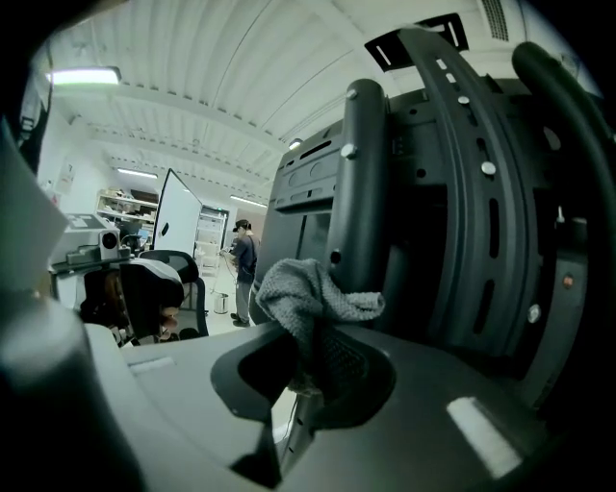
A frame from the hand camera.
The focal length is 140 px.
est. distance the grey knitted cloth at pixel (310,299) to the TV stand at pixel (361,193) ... 8.5 centimetres
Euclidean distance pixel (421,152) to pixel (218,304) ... 272.6 centimetres
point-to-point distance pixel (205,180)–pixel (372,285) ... 509.0 centimetres
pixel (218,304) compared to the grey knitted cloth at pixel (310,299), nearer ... The grey knitted cloth at pixel (310,299)
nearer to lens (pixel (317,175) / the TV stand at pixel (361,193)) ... The TV stand at pixel (361,193)
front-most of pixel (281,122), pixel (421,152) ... Pixel (421,152)
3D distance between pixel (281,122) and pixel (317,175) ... 212.0 centimetres
